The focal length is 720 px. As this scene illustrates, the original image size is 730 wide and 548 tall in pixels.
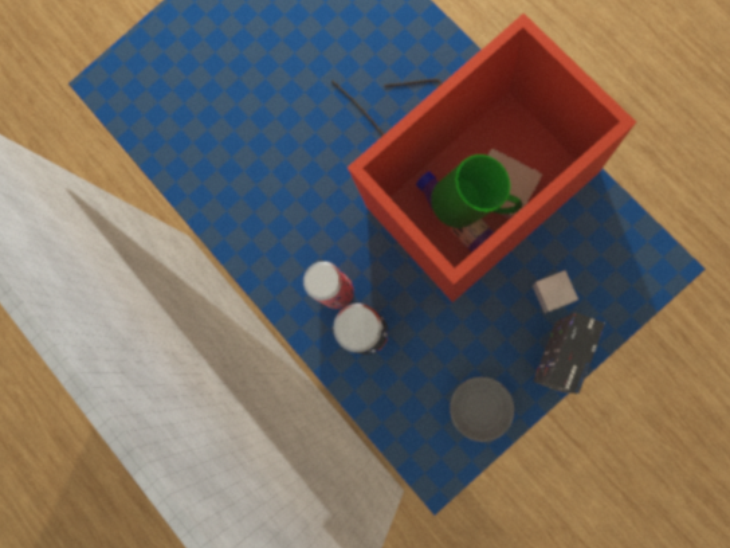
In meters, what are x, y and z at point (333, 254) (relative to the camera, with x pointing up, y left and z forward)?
(0.030, 0.049, 1.127)

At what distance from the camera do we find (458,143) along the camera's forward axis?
1.13 m

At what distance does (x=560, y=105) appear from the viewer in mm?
1000

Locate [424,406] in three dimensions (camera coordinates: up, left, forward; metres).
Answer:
(-0.197, -0.089, 1.079)

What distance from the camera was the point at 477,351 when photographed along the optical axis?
1082 millimetres

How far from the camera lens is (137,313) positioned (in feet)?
3.66

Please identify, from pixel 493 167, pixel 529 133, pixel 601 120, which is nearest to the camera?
pixel 601 120

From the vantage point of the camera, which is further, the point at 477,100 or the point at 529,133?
the point at 529,133

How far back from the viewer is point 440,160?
44.31 inches

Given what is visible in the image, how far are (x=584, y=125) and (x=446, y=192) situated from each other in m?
0.21

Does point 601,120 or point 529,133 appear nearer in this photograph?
point 601,120

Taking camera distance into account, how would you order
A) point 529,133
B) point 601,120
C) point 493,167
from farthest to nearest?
point 529,133 > point 493,167 > point 601,120

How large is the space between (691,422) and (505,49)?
1.34 m

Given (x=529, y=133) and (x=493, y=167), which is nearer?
(x=493, y=167)

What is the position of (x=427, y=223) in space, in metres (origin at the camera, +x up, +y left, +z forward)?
(0.078, -0.096, 1.114)

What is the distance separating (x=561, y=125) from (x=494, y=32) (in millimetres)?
1150

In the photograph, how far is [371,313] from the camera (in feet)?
3.23

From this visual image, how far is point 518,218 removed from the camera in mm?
882

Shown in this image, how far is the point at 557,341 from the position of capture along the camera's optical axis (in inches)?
37.93

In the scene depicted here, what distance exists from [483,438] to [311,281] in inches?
13.32

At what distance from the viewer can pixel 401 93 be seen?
1151 millimetres

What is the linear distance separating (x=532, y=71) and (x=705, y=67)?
1274 mm

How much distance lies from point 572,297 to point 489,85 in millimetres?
324
